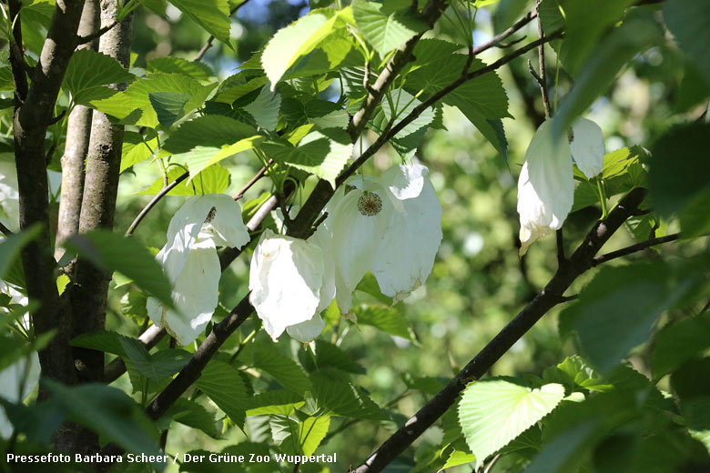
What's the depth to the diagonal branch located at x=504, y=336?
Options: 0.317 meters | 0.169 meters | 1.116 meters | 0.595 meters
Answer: 1.116 meters
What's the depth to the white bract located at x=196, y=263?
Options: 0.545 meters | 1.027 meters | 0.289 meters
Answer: 1.027 meters
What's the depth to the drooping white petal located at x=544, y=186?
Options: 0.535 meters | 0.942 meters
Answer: 0.942 meters
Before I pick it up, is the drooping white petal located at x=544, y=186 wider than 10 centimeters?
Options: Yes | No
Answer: No
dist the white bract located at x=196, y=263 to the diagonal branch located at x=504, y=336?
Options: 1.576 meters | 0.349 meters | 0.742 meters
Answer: 0.349 meters
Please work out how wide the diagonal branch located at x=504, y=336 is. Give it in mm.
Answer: 19 millimeters
